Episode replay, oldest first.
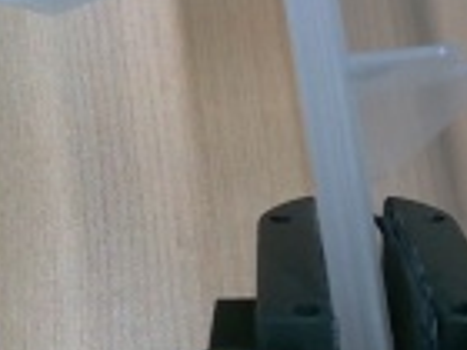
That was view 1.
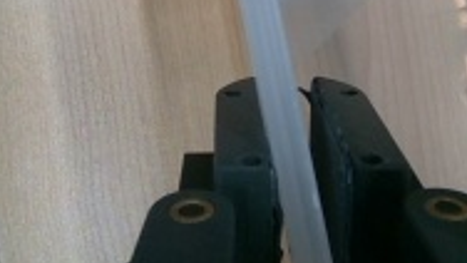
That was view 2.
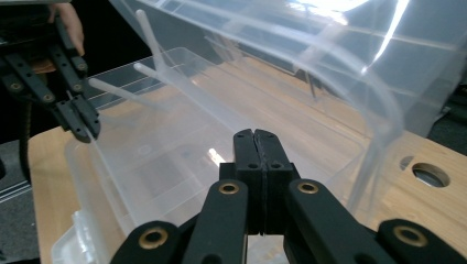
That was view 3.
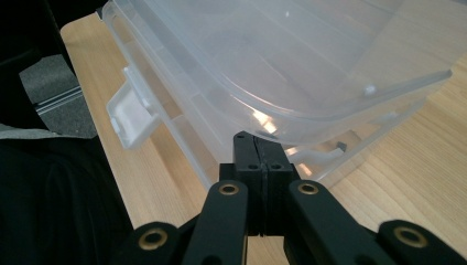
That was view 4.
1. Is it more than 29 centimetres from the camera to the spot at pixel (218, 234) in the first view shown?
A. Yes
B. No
B
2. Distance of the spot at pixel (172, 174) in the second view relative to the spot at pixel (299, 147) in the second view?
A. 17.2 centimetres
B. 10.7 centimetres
B
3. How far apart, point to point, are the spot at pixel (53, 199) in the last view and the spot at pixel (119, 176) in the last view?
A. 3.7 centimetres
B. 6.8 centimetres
B
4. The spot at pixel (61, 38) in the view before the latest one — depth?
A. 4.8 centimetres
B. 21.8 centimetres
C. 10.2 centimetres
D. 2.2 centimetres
B
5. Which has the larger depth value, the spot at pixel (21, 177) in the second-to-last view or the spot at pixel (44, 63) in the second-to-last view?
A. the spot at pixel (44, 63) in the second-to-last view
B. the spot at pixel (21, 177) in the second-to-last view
B
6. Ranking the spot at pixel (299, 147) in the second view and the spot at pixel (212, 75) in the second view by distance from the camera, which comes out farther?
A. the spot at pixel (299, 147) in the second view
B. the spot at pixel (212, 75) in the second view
B
